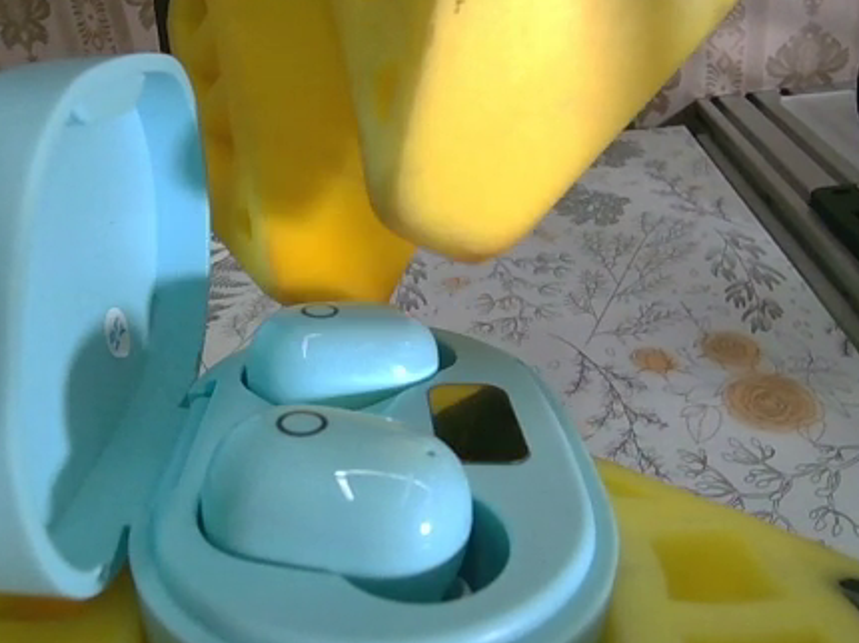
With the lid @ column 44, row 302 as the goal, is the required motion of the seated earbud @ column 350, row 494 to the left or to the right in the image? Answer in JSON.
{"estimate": "left"}
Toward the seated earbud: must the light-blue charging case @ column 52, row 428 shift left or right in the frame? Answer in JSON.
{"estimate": "right"}
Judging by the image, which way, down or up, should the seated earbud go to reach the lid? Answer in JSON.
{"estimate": "up"}
